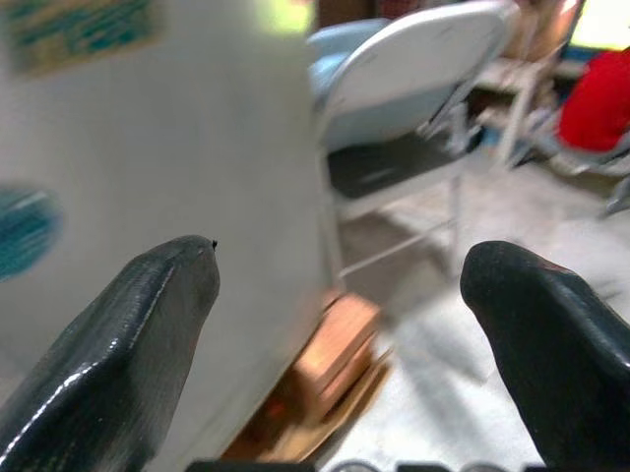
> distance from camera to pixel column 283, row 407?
35.0 in
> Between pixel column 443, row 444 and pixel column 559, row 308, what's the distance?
35.5 in
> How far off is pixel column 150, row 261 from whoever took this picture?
3.0 in
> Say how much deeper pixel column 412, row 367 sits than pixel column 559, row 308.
35.5 in
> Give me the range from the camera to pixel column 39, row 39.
10.0 in
